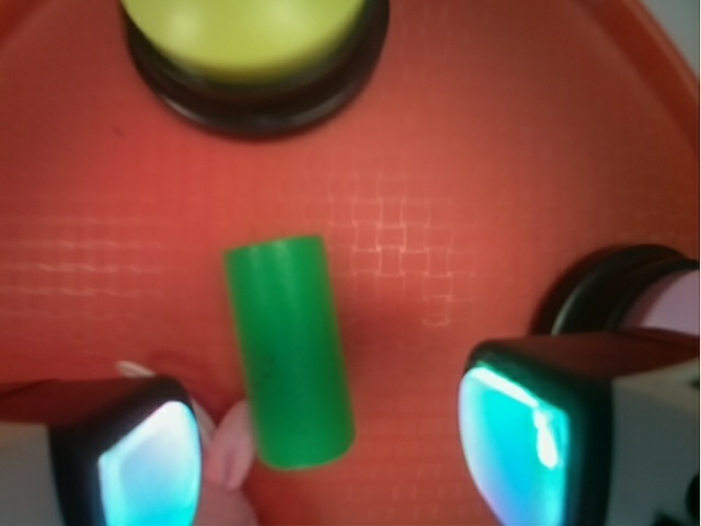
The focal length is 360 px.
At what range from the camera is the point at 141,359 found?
0.395 feet

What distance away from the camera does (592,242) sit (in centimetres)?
13.0

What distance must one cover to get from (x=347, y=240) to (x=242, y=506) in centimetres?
8.9

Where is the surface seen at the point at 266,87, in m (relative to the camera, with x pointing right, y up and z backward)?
(-0.020, 0.053, -0.105)

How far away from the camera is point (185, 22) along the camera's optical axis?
9.3cm

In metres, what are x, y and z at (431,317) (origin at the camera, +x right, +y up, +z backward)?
(0.034, -0.017, -0.127)

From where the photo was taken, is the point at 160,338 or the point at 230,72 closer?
the point at 230,72

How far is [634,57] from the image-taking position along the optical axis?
131 mm

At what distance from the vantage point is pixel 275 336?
0.302 feet

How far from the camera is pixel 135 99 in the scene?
0.12 meters

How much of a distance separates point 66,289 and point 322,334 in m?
0.09

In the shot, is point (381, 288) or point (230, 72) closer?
point (230, 72)

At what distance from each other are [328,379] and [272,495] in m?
0.06

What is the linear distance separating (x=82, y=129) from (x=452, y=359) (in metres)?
0.15

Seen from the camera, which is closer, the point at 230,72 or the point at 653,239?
the point at 230,72

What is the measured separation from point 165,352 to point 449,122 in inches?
5.02

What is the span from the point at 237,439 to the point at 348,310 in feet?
0.18

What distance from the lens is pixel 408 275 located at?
0.414ft

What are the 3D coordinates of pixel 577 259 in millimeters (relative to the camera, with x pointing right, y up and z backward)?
(91, 3, -130)

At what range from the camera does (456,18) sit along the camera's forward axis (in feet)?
0.42

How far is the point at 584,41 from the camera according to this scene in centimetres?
13.1
